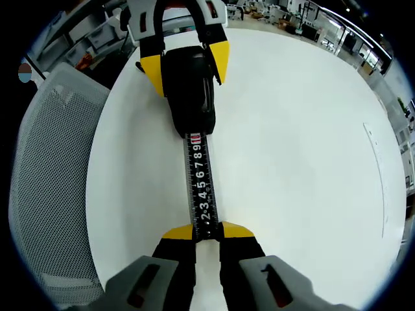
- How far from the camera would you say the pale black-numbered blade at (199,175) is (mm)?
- 128 mm
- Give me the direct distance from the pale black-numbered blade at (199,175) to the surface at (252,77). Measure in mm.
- 185 mm
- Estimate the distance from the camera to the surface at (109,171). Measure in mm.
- 149 mm
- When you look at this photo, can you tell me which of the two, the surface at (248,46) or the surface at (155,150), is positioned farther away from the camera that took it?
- the surface at (248,46)
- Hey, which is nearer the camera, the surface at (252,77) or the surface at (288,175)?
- the surface at (288,175)
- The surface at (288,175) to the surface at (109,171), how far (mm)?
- 222 mm
